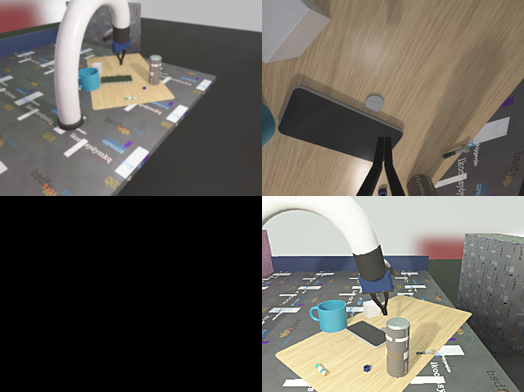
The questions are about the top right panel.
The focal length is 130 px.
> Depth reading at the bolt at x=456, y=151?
0.233 metres
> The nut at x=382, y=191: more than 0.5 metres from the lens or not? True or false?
false
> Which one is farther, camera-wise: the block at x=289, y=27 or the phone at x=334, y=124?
the phone
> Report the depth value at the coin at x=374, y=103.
0.177 metres
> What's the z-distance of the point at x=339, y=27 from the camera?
0.138 metres
